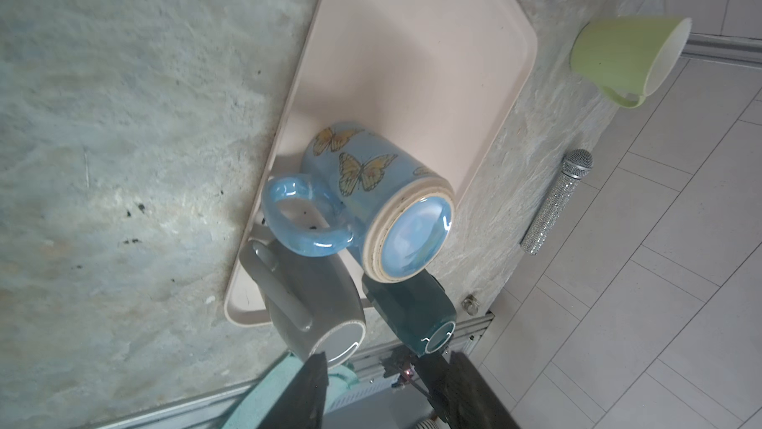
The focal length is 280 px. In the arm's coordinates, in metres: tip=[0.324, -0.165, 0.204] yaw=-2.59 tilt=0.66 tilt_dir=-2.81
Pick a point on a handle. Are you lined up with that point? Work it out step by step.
Handle: at (322, 241)
Spot straight below the gripper: (246, 156)
Error right in the image ≈ 0.018 m
Error up in the image ≈ -0.028 m
Image right, in the arm's axes = (cos(yaw), sin(yaw)) = (cos(-2.59), sin(-2.59)) = (-0.852, -0.524)
Image up, in the arm's axes = (-sin(yaw), cos(yaw)) = (0.524, -0.852)
Move = error right × image right + error up × image up = 0.018 × (-0.852, -0.524) + (-0.028) × (0.524, -0.852) = (-0.030, 0.014) m
New position = tip + move = (0.324, -0.165) + (-0.030, 0.014) = (0.294, -0.151) m
Distance to move = √((-0.030)² + 0.014²) = 0.033 m
Lined up (within 0.02 m)? 0.033 ≥ 0.02, so no
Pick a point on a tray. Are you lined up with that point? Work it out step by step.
Tray: at (420, 52)
Spot straight below the gripper: (246, 156)
Error right in the image ≈ 0.167 m
Error up in the image ≈ 0.054 m
Image right, in the arm's axes = (cos(yaw), sin(yaw)) = (cos(-2.59), sin(-2.59)) = (-0.852, -0.524)
Image up, in the arm's axes = (-sin(yaw), cos(yaw)) = (0.524, -0.852)
Move = error right × image right + error up × image up = 0.167 × (-0.852, -0.524) + 0.054 × (0.524, -0.852) = (-0.114, -0.134) m
New position = tip + move = (0.324, -0.165) + (-0.114, -0.134) = (0.210, -0.299) m
Distance to move = √((-0.114)² + (-0.134)²) = 0.176 m
Lined up (within 0.02 m)? 0.176 ≥ 0.02, so no
